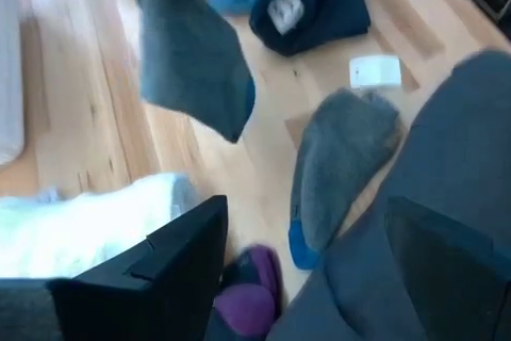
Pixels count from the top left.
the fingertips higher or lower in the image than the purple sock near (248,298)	higher
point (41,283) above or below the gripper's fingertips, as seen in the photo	below
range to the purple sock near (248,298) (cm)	24.9
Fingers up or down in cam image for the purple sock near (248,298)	down
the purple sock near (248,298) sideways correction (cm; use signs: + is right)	-3.2
